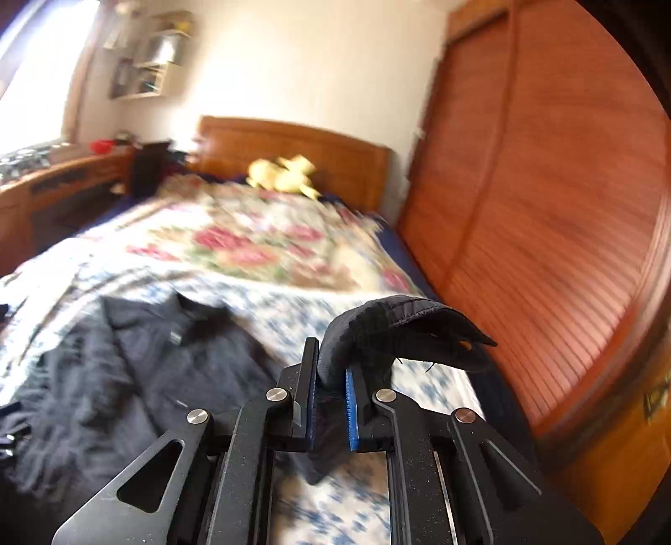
**Please report the distance between the lens and pixel column 125, row 364. Use mm. No need to be exact. Return JSON.**
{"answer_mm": 352}

**Pixel column 171, row 317 and pixel column 120, row 266: which one is nearer to the camera? Return JSON.**
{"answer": "pixel column 171, row 317"}

**Say how much deeper pixel column 253, row 212 sits than pixel column 218, row 351. Use mm. No need to be exact. Return JSON.**
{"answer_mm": 864}

**Distance of pixel column 125, row 364 relative to pixel column 218, row 351 (mm)? No need to be exact. Return JSON.**
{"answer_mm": 198}

**How far is pixel column 451, row 232 from where the picture was taken (mm)? No need to be exact. Return JSON.**
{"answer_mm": 954}

**the depth at pixel column 189, row 198 (mm)? No need to be exact. Return JSON.**
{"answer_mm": 1258}

